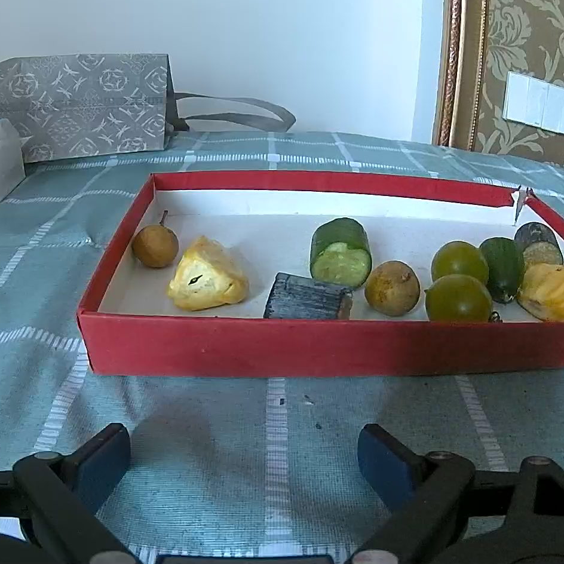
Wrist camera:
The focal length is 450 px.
Operator: 7 cm wide hole, the yellow chunk at column 207, row 278 pass or not
Reply YES or NO.
Robot: YES
Operator: Roughly how far is the yellow chunk at column 207, row 278 from the grey patterned bag at column 81, row 103 in the actual scene in cm? A rough figure will do.
Robot: 37 cm
Operator: Depth check: which is nearer the camera, the yellow chunk at column 207, row 278 or the grey patterned bag?
Robot: the yellow chunk
